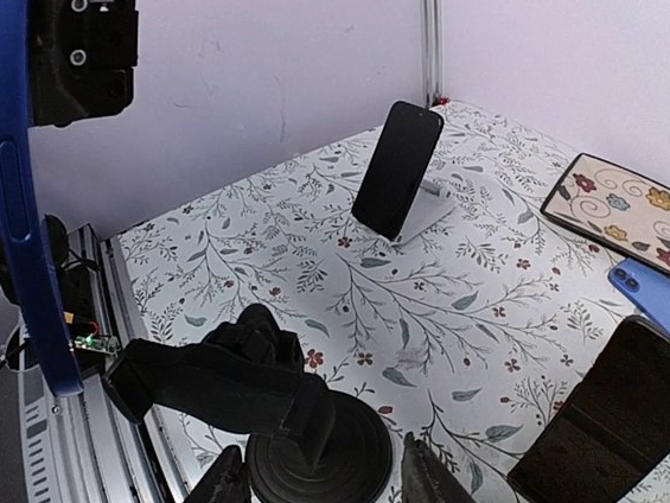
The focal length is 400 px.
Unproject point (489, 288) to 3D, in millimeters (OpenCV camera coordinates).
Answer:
(159, 38, 395)

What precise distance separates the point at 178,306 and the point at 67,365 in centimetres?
37.3

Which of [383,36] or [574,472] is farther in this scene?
[383,36]

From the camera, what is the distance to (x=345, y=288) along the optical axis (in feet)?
1.368

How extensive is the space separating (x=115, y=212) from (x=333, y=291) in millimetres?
414

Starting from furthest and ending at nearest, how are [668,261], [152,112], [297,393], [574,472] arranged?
1. [152,112]
2. [668,261]
3. [574,472]
4. [297,393]

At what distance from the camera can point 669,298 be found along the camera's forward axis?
0.338 metres

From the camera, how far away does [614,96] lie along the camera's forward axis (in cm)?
49.8

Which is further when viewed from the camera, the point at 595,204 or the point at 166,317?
the point at 595,204

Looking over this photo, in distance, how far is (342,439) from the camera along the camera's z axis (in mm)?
282

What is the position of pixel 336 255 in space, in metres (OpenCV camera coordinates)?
(0.001, 0.005, 0.459)

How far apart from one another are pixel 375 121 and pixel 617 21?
50.7 centimetres

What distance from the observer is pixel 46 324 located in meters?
0.061

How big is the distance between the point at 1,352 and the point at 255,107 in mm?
541

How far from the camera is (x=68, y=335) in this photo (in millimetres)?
67

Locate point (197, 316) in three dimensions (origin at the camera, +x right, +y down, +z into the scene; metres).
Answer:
(-0.145, 0.068, 0.407)

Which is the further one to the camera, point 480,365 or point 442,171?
point 442,171

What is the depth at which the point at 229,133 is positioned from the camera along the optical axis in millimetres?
645

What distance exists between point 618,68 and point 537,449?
22.17 inches

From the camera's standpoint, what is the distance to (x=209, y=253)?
0.485 m

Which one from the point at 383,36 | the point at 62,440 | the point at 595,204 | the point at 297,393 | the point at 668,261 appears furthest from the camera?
the point at 383,36

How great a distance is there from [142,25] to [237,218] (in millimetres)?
320

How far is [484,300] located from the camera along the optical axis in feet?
1.263
